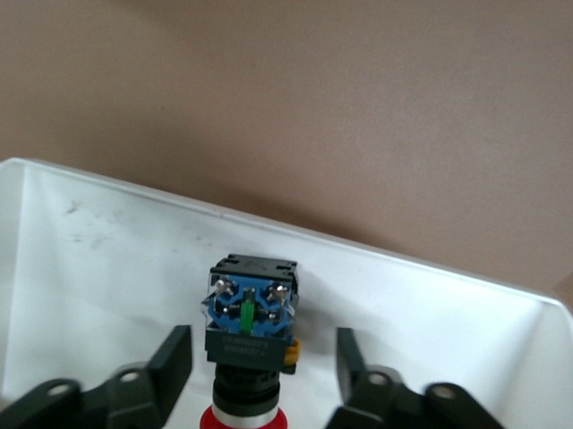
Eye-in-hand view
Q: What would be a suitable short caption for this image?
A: Robot gripper above an electrical switch in a white bin
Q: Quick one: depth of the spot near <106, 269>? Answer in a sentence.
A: From the viewpoint of this photo, the spot near <106, 269> is 188 millimeters away.
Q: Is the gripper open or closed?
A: The gripper is open, with its two fingers apart.
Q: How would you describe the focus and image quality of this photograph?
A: Slightly soft and grainy
